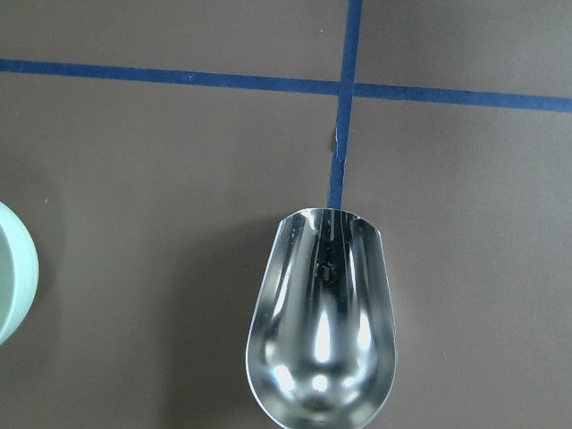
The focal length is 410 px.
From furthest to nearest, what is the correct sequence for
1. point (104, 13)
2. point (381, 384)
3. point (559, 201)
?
point (104, 13) → point (559, 201) → point (381, 384)

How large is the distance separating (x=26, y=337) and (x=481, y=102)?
0.387 metres

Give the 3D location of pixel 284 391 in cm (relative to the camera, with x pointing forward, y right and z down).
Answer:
(27.4, -0.2, 11.9)

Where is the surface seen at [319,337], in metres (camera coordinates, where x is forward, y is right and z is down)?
(0.278, 0.022, 0.084)

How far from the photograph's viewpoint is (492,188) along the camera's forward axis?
0.293 m

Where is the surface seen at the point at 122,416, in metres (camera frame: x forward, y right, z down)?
(0.316, -0.126, 0.156)

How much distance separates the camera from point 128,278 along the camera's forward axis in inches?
12.49

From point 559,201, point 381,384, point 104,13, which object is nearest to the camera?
point 381,384

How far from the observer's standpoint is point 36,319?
32.3 centimetres

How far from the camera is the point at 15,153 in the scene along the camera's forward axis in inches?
12.82

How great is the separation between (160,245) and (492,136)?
256mm

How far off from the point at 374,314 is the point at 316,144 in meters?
0.127

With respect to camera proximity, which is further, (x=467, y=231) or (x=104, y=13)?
(x=104, y=13)

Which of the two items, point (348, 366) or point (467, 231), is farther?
point (467, 231)

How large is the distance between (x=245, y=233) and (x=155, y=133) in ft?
0.338

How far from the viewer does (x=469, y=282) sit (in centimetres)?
29.5

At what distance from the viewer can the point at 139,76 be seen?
0.317 metres

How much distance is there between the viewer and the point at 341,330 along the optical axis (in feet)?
0.907

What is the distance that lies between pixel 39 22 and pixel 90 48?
0.048 meters

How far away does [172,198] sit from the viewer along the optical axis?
1.031ft

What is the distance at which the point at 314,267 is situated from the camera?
285 mm

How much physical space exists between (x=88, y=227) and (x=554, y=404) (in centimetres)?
36.5

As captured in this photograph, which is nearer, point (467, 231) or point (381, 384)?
point (381, 384)
